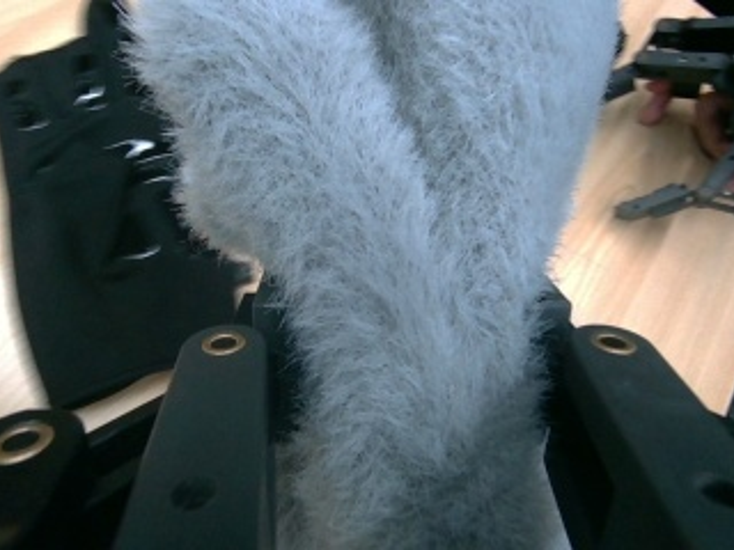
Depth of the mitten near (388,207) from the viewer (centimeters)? ~7.8 centimeters.
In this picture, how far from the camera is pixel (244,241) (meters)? ~0.087 meters.
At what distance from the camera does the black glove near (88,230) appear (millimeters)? ~231 millimeters.
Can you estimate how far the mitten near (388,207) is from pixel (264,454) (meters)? ~0.041 meters.
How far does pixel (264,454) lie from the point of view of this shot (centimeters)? ~5.5 centimeters.
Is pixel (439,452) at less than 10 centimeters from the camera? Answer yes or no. Yes.
